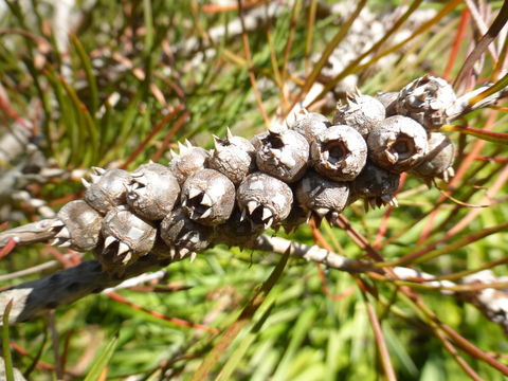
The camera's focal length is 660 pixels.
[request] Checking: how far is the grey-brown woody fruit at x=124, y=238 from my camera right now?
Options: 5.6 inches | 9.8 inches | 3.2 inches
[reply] 3.2 inches
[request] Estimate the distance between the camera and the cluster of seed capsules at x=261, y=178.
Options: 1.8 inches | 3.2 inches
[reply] 3.2 inches
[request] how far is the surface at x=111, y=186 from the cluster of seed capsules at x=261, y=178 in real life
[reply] 0.8 inches
